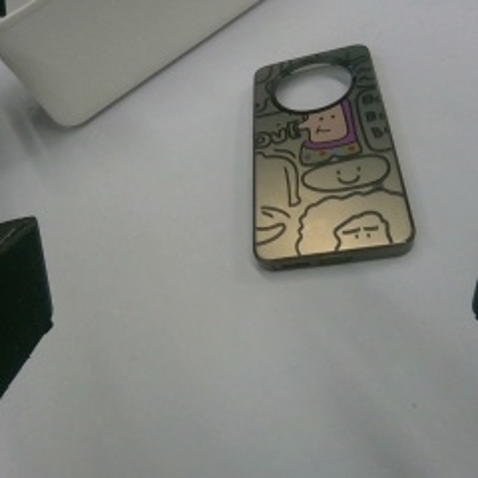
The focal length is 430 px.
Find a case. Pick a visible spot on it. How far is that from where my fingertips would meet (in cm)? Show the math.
Where the fingertips would meet: pixel (264, 264), depth ≈ 11.2 cm
Case: pixel (327, 152), depth ≈ 24.2 cm
Ahead = object depth - fingertip depth = 24.2 - 11.2 = 13.0 cm
Right of the fingertips ≈ 4.5 cm
Down from the fingertips ≈ -5.5 cm
Straight-line distance = √(ahead² + right² + down²) = √(13.0² + 4.5² + (-5.5)²) = 14.8 cm
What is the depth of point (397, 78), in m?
0.278
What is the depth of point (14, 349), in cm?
6.6
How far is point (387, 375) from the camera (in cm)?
17.9
